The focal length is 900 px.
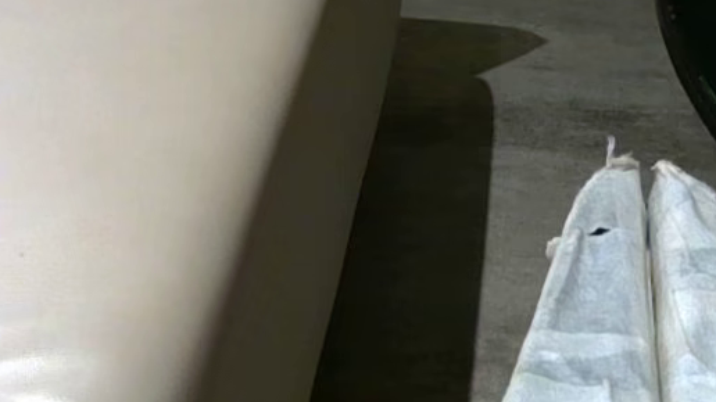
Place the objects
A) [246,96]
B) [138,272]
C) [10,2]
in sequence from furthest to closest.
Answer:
[10,2], [246,96], [138,272]

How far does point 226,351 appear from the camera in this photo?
0.473 meters

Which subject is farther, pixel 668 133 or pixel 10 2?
pixel 668 133

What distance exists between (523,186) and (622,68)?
1.034 ft

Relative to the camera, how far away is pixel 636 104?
125.1 centimetres

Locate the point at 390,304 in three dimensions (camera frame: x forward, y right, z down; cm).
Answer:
(100.9, 3.8, 11.6)

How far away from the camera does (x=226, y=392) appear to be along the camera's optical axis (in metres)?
0.479

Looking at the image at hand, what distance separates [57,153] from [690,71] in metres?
0.372

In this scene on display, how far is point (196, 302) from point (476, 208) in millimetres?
694

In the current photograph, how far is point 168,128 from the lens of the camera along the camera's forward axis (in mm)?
532

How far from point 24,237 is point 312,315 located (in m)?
0.248

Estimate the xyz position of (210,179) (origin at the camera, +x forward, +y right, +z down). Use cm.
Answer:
(50.6, -7.5, -1.0)

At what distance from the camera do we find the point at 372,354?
3.143 ft

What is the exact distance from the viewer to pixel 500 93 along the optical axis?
1289 millimetres

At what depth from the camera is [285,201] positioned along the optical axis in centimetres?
57.3

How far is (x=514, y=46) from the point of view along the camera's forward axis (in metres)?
1.378

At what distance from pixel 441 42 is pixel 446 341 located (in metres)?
0.589

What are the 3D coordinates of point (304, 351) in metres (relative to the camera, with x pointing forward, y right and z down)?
(0.657, -0.035, 0.108)

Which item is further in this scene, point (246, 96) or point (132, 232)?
point (246, 96)

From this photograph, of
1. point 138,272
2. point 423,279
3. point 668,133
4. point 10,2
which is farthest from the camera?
point 668,133

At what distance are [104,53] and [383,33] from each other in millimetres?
409

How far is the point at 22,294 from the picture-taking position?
1.480 feet

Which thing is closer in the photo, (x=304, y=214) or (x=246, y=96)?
(x=246, y=96)
